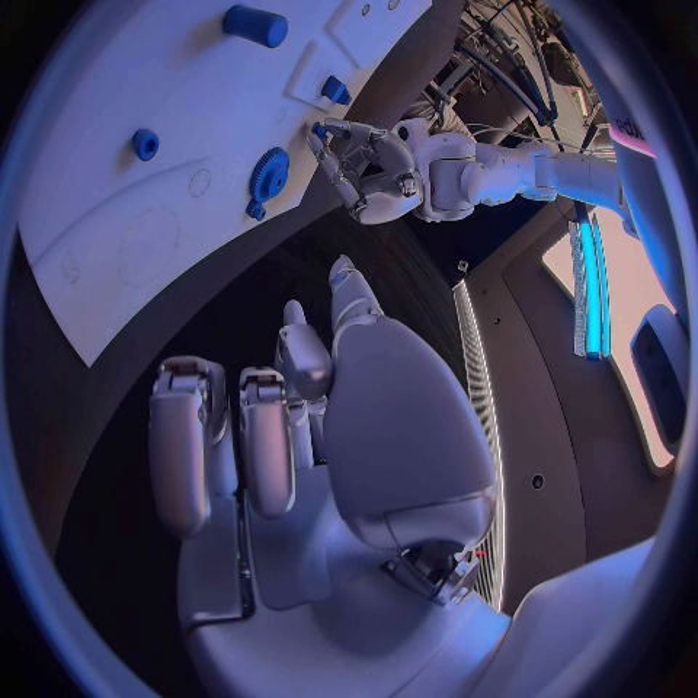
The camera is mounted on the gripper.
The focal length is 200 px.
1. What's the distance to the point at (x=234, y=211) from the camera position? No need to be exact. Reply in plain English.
As far as I can tell, the point at (x=234, y=211) is 19 centimeters from the camera.
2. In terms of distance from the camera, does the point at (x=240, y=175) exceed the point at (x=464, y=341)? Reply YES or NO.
NO
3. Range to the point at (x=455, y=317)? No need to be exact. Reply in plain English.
Measured from the camera, the point at (x=455, y=317) is 241 centimeters away.
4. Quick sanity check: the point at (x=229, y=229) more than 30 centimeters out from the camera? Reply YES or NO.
NO
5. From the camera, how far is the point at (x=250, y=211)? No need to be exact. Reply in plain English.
The distance from the camera to the point at (x=250, y=211) comes out to 21 centimeters.
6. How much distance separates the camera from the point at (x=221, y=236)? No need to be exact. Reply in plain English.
From where the picture was taken, the point at (x=221, y=236) is about 20 centimeters away.
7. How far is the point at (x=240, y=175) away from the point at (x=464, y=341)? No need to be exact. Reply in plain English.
Going straight from the point at (x=240, y=175) to the point at (x=464, y=341) covers 266 centimeters.
